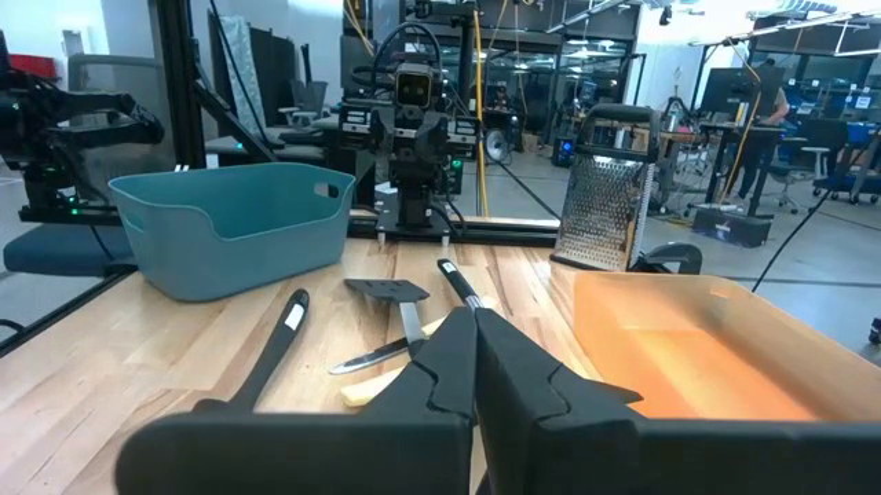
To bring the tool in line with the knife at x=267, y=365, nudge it left.
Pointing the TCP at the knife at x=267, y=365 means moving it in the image down.
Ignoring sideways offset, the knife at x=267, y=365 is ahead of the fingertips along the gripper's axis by 22.9 centimeters.
